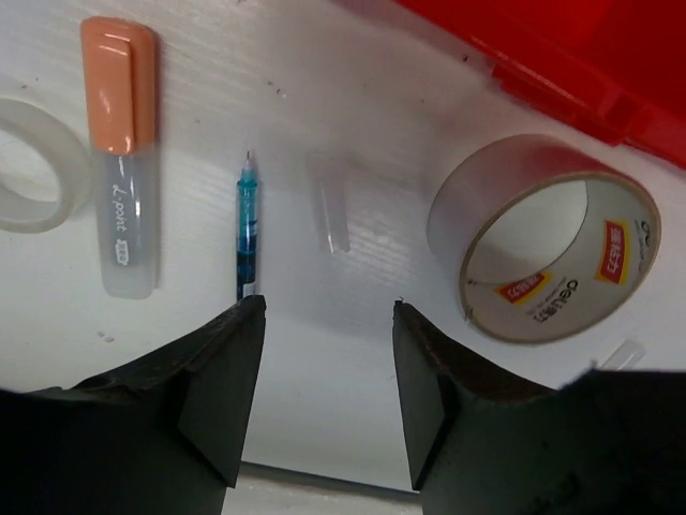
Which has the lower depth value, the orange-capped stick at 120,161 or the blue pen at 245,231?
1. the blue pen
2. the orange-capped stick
2. the orange-capped stick

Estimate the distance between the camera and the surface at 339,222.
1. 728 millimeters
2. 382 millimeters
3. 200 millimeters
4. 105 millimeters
3. 200 millimeters

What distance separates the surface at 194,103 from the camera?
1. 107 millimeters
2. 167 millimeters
2. 167 millimeters

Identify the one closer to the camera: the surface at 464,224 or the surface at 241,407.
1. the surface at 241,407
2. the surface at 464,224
1. the surface at 241,407

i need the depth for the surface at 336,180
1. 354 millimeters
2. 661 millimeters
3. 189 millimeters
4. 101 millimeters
3. 189 millimeters

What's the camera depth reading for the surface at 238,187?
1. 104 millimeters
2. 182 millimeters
2. 182 millimeters

